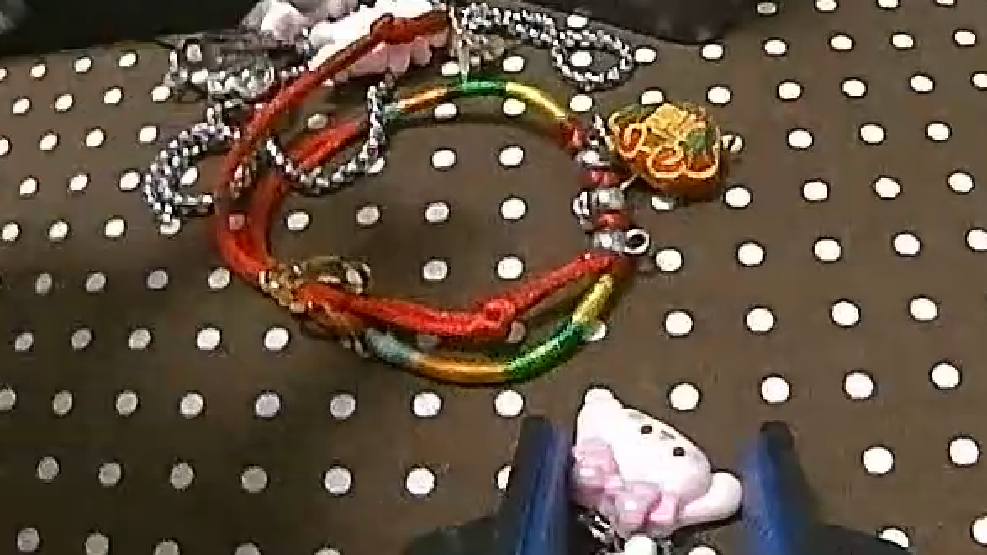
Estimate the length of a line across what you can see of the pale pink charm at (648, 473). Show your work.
Physical size ≈ 1.4 cm
Edge pixels: (617, 529), (675, 427)
Apparent size = sqrt((675 - 617)^2 + (529 - 427)^2) = 117 px
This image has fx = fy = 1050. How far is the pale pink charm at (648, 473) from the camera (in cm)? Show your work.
Distance from the camera = focal length * physical size / apparent size = 1050 * 1.4 / 117 = 12.6 cm
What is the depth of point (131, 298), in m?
0.150
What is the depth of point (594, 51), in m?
0.185
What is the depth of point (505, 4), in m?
0.196
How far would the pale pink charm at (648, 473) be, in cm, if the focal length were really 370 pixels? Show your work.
Distance from the camera = focal length * physical size / apparent size = 370 * 1.4 / 117 = 4.4 cm
